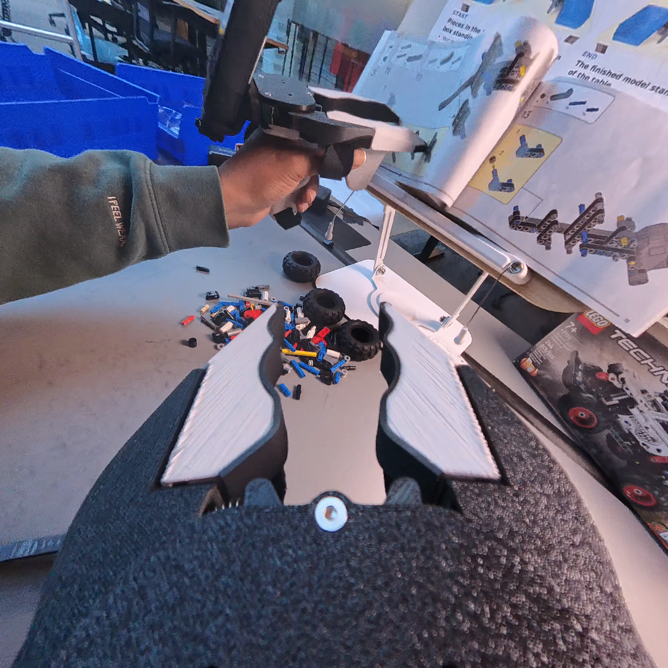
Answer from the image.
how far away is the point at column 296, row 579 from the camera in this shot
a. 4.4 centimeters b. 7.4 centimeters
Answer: a. 4.4 centimeters
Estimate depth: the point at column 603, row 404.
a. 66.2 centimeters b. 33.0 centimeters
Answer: b. 33.0 centimeters
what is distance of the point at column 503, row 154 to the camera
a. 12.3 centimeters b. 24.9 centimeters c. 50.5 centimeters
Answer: b. 24.9 centimeters
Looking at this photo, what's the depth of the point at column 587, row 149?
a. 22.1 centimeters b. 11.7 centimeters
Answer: a. 22.1 centimeters
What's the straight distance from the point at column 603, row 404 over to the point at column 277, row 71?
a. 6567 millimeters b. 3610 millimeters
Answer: a. 6567 millimeters
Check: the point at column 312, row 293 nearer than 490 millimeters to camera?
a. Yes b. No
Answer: a. Yes
